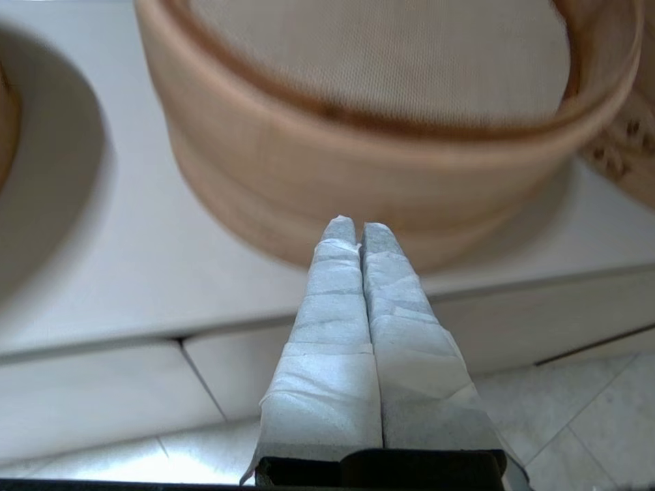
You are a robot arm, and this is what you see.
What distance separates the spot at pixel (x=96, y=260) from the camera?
10.3 inches.

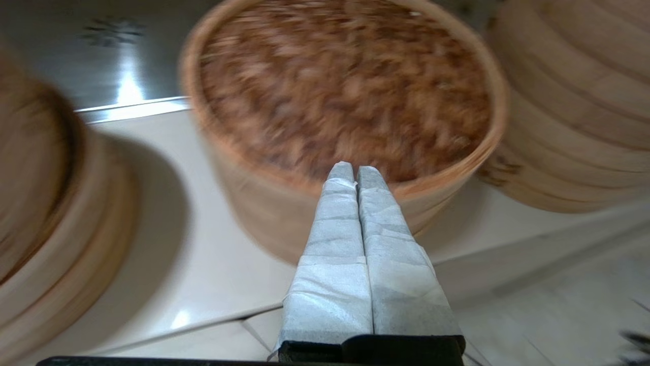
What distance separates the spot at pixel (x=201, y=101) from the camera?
9.4 inches.

